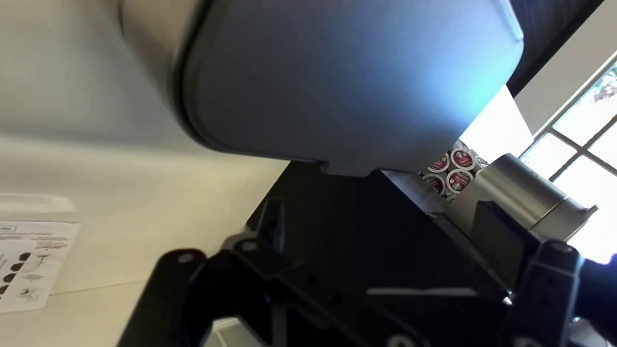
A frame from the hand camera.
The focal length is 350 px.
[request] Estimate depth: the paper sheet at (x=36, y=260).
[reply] around 38.7 cm
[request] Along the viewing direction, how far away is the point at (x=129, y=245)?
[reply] around 46.6 cm
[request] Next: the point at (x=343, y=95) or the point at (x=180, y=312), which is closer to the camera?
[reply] the point at (x=180, y=312)
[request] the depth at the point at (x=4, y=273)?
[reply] around 37.2 cm
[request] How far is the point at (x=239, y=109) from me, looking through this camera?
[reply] around 12.8 cm
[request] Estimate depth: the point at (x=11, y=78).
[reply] around 26.4 cm
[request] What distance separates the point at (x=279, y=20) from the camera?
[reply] around 11.4 cm
